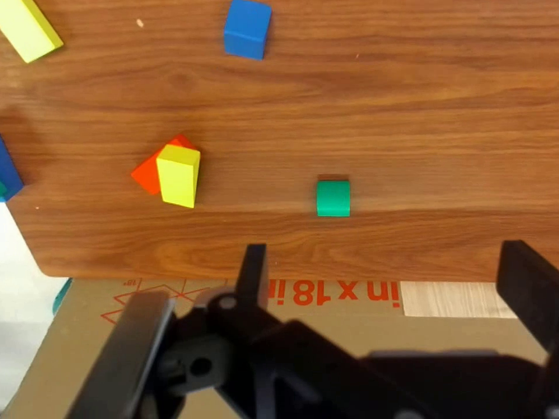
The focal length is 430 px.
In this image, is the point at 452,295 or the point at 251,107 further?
the point at 452,295

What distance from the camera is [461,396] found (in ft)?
0.266

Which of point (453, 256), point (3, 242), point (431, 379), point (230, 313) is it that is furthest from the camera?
point (3, 242)

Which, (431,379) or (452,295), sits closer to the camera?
(431,379)

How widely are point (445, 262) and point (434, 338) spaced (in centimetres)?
7.6

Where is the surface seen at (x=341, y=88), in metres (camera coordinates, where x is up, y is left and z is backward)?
(0.097, -0.050, -0.340)

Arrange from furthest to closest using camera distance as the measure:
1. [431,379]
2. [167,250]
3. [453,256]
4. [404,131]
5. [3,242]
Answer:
[3,242] → [167,250] → [453,256] → [404,131] → [431,379]

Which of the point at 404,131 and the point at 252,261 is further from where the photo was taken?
the point at 404,131

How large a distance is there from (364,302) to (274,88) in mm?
238

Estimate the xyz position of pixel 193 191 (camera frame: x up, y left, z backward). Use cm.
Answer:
(1.6, 7.6, -38.9)

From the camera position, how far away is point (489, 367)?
8.9 centimetres

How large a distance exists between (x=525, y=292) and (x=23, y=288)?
2022 mm

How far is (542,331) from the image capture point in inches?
4.99

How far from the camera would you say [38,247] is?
49.3 cm

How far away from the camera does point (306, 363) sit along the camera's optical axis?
8.4 centimetres

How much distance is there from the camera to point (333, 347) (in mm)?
88

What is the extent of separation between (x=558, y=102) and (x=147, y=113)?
336 millimetres

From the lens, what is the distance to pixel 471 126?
13.35 inches

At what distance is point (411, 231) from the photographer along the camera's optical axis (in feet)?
1.329

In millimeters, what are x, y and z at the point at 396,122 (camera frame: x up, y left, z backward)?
(72, -97, -347)

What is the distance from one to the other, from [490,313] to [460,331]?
37 mm

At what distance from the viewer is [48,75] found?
0.373 m

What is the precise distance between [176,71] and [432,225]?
265mm
